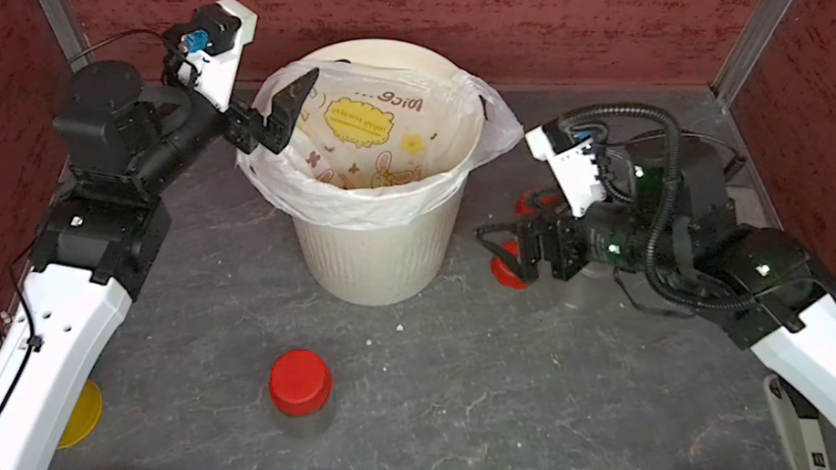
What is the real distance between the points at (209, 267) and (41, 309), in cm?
53.9
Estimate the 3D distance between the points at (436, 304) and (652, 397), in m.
0.31
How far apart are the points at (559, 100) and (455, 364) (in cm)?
55.7
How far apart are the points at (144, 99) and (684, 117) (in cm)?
101.5
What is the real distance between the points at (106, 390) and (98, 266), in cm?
48.9
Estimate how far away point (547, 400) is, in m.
0.87
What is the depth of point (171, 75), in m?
0.60
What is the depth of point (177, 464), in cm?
82.3
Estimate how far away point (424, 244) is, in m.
0.84
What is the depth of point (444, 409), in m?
0.86
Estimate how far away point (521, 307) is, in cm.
96.2
